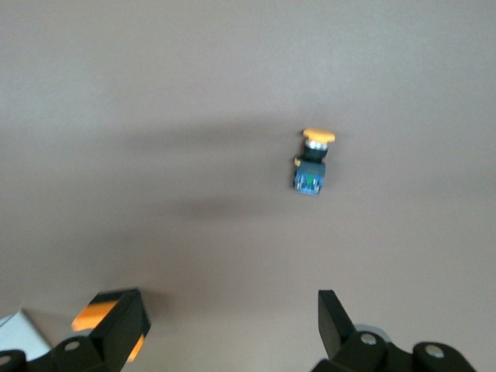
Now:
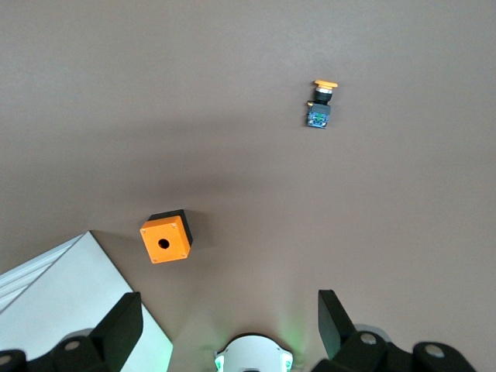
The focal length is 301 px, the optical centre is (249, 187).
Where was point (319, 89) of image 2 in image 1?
[310, 143]
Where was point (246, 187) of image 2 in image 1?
[217, 264]
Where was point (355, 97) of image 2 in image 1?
[360, 151]
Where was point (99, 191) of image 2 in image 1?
[32, 262]
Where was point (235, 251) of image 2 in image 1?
[206, 340]
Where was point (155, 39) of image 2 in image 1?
[91, 77]
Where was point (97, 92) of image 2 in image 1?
[22, 142]
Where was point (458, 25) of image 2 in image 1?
out of view
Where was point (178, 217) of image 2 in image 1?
hidden
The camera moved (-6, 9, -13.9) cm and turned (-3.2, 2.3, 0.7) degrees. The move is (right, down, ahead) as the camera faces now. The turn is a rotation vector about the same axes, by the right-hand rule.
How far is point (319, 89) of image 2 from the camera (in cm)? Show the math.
Match in image 1: (310, 143)
Lens distortion: small
With the camera's turn undone = (310, 143) rotated by (3.2, -2.3, -0.7) degrees = (297, 125)
Shift in y = 125 - 89 = 36 px
Pixels from centre = 125 - 187 = -62 px
Depth = (focal length × move down - pixels from centre × move ahead) / shift = (301 × 9 - (-62) × (-13.9)) / 36 = (2709 - 861.8) / 36 = 1847.2 / 36 = 51.3 cm
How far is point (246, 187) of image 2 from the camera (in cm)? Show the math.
Match in image 1: (217, 264)
Lens distortion: small
With the camera's turn undone = (217, 264) rotated by (3.2, -2.3, -0.7) degrees = (206, 247)
Shift in y = 247 - 187 = 60 px
Pixels from centre = 247 - 187 = 60 px
Depth = (focal length × move down - pixels from centre × move ahead) / shift = (301 × 9 - 60 × (-13.9)) / 60 = (2709 - (-834)) / 60 = 3543 / 60 = 59.0 cm
